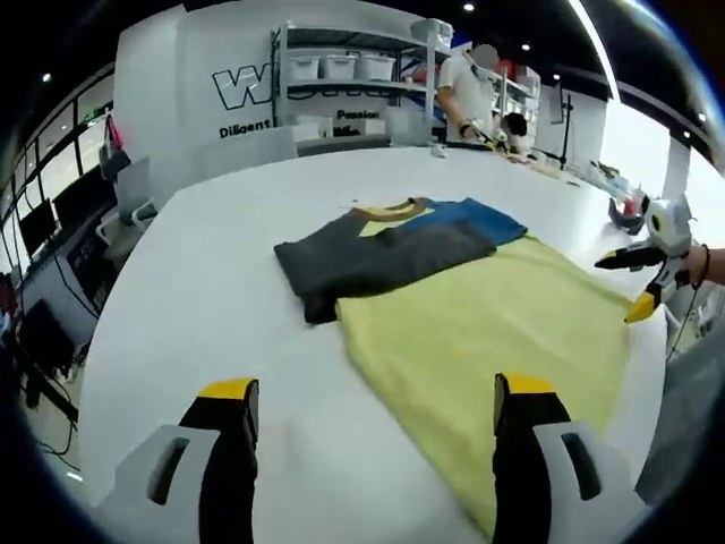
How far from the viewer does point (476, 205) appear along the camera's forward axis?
1.360ft

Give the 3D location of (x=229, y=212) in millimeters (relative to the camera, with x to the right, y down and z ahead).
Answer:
(-285, -122, 426)

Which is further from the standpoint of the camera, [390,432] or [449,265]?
[449,265]

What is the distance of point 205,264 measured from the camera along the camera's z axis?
280 mm

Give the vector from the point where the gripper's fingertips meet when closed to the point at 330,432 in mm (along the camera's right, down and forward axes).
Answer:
(-22, 54, 6)

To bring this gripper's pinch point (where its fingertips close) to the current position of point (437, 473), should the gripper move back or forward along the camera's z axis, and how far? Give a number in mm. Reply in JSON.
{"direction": "back", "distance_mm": 20}

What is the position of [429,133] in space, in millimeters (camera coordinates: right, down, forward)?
(660, -1471, 2191)

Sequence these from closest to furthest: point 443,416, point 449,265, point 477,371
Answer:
point 443,416
point 477,371
point 449,265

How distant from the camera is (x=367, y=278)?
23.5cm

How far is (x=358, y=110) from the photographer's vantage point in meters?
2.367

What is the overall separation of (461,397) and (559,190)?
0.950 m

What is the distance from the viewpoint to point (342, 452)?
11.9 cm

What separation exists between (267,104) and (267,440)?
267.8 centimetres

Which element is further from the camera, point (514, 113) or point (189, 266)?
point (514, 113)

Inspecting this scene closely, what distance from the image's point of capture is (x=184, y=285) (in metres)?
0.244

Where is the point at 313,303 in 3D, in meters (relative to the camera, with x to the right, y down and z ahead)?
(-0.047, 0.027, 0.204)

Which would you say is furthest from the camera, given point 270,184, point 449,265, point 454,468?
point 270,184

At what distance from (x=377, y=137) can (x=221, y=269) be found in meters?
2.196

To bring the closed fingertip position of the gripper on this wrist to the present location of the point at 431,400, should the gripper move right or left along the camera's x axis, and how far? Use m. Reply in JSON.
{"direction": "right", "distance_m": 0.046}

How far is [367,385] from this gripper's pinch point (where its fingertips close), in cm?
4.8

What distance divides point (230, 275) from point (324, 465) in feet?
0.771

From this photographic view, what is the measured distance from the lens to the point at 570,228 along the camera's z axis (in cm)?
39.4

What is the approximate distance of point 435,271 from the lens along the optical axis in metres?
0.257

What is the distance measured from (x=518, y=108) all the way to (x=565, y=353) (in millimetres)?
4528

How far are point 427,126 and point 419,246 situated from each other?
2.433 meters

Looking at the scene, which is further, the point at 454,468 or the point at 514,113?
the point at 514,113

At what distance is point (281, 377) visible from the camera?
0.162 metres
